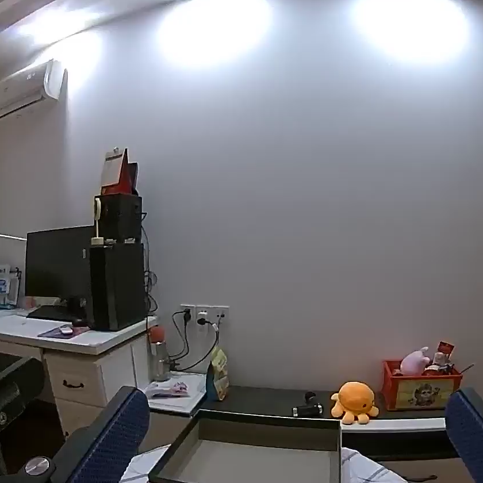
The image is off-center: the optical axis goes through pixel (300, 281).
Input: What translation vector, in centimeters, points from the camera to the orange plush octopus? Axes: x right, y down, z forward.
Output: (23.4, 42.6, 131.3)
